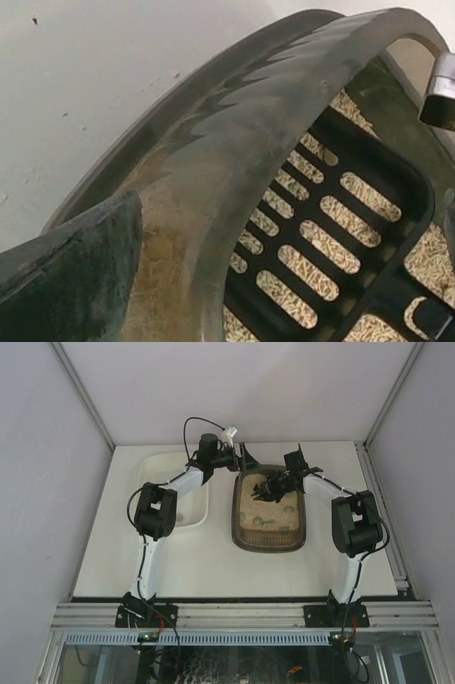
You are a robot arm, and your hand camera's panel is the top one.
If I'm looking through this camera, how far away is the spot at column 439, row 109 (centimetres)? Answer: Approx. 22.9 centimetres
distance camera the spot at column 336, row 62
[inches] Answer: Approx. 7.5 inches
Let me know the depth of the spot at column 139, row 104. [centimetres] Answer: Approx. 27.2 centimetres
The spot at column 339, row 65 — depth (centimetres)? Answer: Approx. 19.1 centimetres
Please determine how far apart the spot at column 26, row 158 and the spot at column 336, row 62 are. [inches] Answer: Approx. 5.5 inches
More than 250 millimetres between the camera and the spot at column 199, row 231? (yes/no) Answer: No
